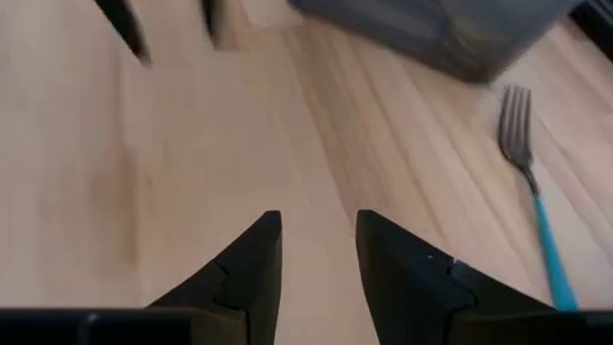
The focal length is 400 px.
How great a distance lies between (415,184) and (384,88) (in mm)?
77

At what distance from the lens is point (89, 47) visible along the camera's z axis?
251 millimetres

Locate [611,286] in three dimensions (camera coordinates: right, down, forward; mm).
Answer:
(168, 63, 231)

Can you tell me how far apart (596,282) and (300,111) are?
0.635ft

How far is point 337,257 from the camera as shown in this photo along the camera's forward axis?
0.688 feet

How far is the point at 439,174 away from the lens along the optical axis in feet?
0.819

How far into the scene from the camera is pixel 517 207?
24.8cm

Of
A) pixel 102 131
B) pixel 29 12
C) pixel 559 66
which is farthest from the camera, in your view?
pixel 559 66

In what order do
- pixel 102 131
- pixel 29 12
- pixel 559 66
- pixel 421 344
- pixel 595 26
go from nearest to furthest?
pixel 421 344 < pixel 102 131 < pixel 29 12 < pixel 559 66 < pixel 595 26

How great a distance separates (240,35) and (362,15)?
3.46 inches

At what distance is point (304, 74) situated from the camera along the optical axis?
0.894 ft

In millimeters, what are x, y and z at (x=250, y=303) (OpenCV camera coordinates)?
(-8, 20, 60)

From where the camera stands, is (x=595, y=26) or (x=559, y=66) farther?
(x=595, y=26)

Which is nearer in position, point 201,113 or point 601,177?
point 201,113

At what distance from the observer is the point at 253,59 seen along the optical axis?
0.892 feet

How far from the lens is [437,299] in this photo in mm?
67

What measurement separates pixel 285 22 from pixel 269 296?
0.848 feet

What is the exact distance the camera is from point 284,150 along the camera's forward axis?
23.8 cm

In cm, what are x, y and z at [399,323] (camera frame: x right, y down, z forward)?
(1.8, 3.0, 8.2)

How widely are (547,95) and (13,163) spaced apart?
0.356 m

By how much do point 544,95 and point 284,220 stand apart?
0.747ft

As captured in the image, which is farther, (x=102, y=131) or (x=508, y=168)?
(x=508, y=168)

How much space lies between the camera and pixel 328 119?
0.257 metres
